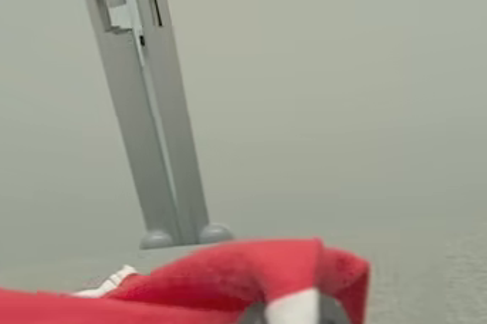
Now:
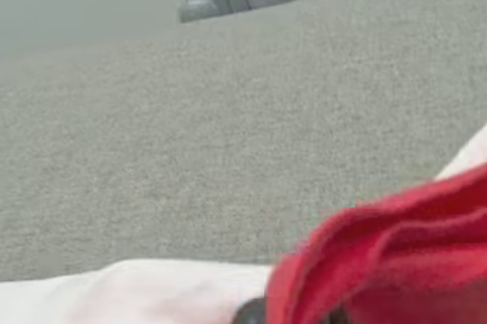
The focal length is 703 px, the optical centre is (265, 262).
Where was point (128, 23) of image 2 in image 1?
[97, 243]
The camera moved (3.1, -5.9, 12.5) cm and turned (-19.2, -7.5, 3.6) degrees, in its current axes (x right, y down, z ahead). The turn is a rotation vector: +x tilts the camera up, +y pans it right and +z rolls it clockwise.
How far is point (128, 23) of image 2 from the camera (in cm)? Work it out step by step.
Match in image 1: (97, 243)
Lens distortion: small
Without the rotation = (97, 243) rotated by (19.2, 7.5, -3.6) degrees = (176, 7)
Parallax in x = 176 − 128 = 48 px
Pixels from centre = 176 − 265 = -89 px
Depth = (focal length × move right − pixels from centre × move ahead) / parallax = (703 × 3.1 − (-89) × 12.5) / 48 = (2179.3 − (-1112.5)) / 48 = 3291.8 / 48 = 68.6 cm
